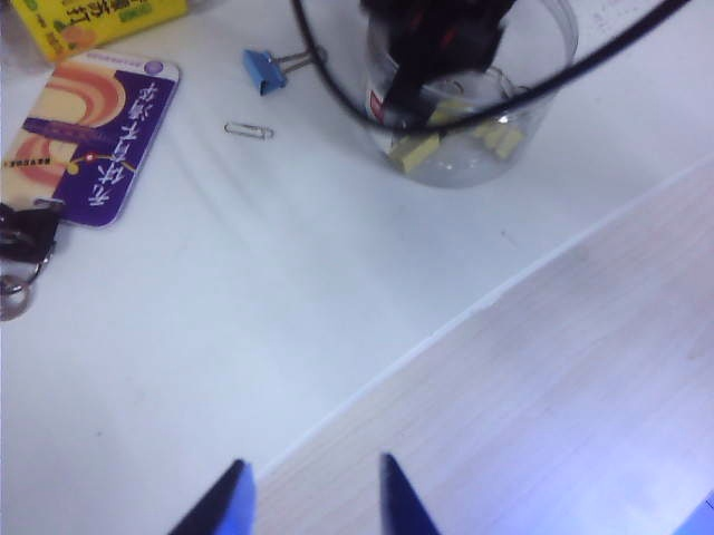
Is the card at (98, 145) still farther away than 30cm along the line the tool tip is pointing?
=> No
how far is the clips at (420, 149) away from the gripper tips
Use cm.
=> 20.1cm
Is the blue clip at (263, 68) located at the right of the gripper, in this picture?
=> No
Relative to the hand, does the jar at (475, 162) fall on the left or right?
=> Right
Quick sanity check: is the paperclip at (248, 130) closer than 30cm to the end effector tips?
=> Yes
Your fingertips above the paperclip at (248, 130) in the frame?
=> No
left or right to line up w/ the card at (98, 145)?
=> Left
